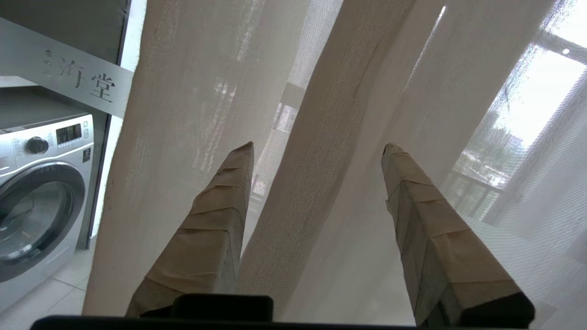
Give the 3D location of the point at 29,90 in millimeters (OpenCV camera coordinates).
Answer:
(-1037, -309, 1161)

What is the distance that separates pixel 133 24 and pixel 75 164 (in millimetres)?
635

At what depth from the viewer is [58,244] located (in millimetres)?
1306

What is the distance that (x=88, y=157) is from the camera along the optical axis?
128.8 centimetres

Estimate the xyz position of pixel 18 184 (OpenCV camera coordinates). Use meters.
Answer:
(-0.915, 0.053, 0.984)

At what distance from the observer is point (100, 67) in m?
0.400

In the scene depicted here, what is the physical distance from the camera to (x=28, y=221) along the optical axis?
1.115 meters

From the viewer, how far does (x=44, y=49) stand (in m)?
0.399

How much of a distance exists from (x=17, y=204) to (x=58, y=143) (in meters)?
0.244

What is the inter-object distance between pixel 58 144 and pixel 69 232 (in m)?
0.477

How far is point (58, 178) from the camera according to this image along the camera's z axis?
1132 millimetres

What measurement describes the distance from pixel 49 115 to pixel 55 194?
31.9 cm

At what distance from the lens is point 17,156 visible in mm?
963

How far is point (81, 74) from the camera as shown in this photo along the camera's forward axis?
403 mm
